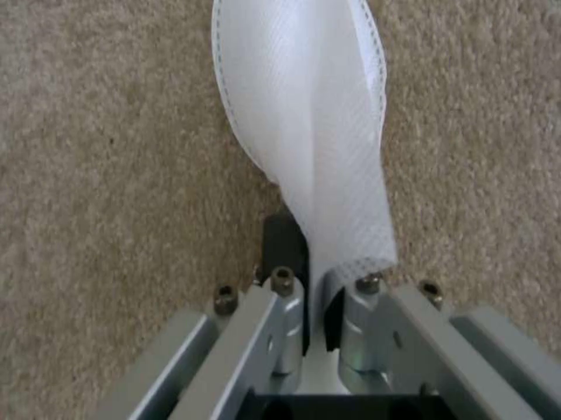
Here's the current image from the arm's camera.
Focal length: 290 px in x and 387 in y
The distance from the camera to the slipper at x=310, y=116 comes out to 12 cm.
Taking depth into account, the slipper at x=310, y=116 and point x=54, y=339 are 14 cm apart.
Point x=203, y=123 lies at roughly 14 cm from the camera.
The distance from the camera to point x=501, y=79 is 13 cm.
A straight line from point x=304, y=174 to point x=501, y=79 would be 10 cm long.
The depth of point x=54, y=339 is 13 cm.
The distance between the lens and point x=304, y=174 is 12 cm.
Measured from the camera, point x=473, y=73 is 13 cm away.
